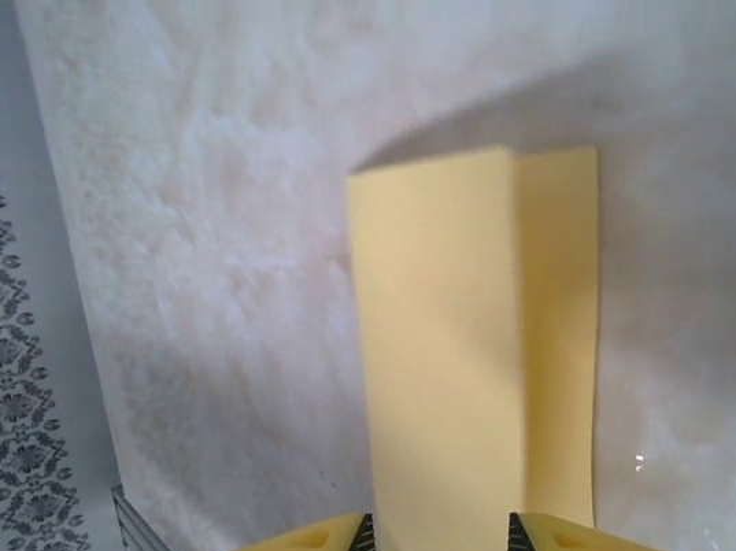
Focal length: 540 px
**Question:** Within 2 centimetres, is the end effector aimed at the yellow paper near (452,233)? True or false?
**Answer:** false

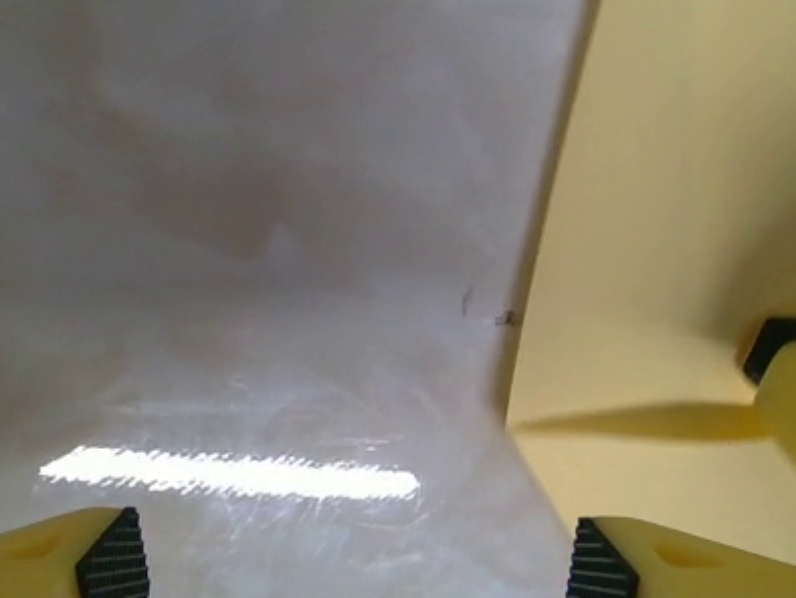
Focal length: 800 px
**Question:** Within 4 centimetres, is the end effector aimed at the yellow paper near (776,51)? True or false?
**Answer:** false

